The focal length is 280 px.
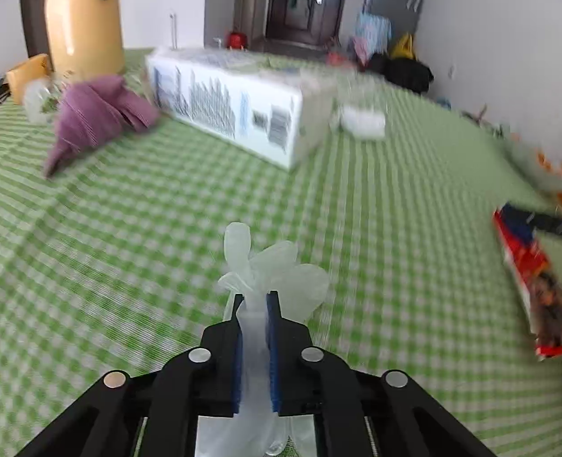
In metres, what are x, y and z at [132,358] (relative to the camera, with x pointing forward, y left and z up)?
(0.118, 0.077, -0.068)

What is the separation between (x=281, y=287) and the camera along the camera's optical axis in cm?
13.7

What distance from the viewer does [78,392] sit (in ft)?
0.32

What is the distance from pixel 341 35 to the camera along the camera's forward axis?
358.7 centimetres

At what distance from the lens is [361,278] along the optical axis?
0.575 ft

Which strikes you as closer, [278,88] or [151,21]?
[278,88]

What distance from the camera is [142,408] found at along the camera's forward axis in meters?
0.06

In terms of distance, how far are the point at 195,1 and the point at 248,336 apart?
2878 mm

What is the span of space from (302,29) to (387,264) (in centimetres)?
477.8

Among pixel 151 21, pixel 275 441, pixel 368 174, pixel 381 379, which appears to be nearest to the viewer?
pixel 381 379

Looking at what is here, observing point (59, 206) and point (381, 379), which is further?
point (59, 206)

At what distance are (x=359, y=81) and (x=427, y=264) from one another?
218 millimetres

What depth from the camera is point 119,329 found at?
0.413 feet

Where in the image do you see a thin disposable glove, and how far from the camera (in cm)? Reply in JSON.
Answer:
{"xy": [258, 273], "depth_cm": 13.1}

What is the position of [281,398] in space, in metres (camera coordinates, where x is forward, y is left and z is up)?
(0.064, -0.001, -0.045)

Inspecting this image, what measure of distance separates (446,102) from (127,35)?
3085mm

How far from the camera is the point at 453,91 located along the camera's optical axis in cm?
129.5

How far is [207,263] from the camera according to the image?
16.4 centimetres
